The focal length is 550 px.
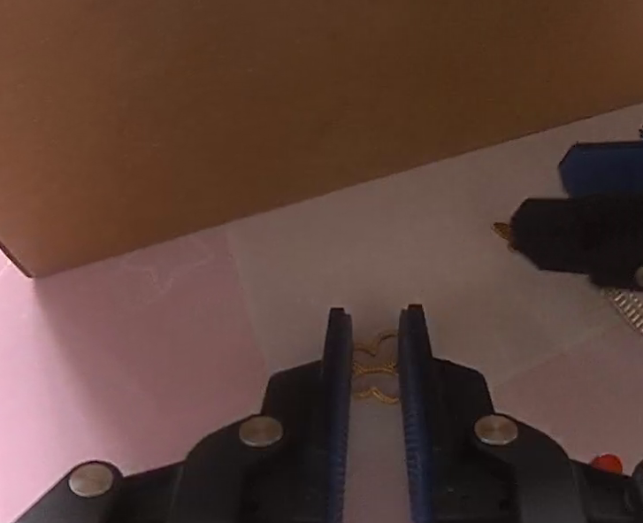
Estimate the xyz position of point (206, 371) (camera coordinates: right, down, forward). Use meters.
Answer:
(-0.027, 0.026, 0.125)

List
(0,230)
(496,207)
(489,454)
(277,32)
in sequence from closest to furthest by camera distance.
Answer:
(489,454), (277,32), (0,230), (496,207)

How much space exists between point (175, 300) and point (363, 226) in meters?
0.052

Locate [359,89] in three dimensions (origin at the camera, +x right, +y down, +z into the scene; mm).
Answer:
(8, -38, 116)

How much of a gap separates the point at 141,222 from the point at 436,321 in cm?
7.7

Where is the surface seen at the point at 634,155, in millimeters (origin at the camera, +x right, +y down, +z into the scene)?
(73, -23, 110)

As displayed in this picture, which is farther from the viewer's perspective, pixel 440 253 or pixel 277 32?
pixel 440 253

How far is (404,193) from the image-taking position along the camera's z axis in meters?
0.147

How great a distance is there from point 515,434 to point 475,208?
0.260ft

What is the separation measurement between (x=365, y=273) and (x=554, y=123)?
0.251 feet

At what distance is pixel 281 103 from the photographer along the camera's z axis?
0.368 ft

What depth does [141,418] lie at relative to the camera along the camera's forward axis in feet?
0.393

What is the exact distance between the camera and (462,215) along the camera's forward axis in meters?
0.142

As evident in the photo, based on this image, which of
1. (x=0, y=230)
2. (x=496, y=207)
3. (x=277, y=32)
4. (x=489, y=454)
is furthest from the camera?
(x=496, y=207)

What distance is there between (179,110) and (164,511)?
0.075 metres

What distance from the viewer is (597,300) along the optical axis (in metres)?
0.126

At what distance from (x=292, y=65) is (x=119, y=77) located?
0.113 ft

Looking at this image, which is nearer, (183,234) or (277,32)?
(277,32)

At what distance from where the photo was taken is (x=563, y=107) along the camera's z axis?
14.6 centimetres

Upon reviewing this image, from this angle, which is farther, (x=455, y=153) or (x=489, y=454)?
(x=455, y=153)

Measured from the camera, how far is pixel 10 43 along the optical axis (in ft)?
0.256

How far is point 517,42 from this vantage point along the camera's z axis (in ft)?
0.378

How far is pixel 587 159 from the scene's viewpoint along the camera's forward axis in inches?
4.78
